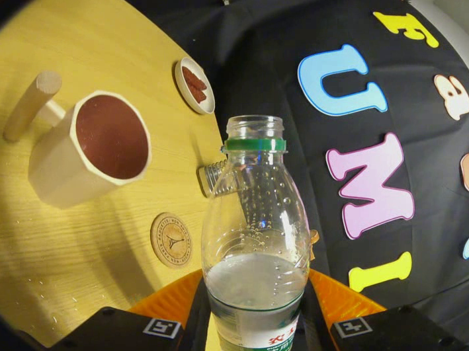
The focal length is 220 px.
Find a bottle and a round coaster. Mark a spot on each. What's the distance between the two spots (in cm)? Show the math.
Bottle: pixel (256, 238), depth ≈ 9.6 cm
Round coaster: pixel (171, 240), depth ≈ 29.7 cm
Difference across the image ≈ 14.9 cm
Depth difference = 29.7 - 9.6 = 20.1 cm
Total distance = √(difference across the image² + depth difference²) = √(14.9² + 20.1²) = 25.0 cm
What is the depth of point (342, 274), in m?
0.69
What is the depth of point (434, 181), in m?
0.62
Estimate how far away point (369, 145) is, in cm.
65.8
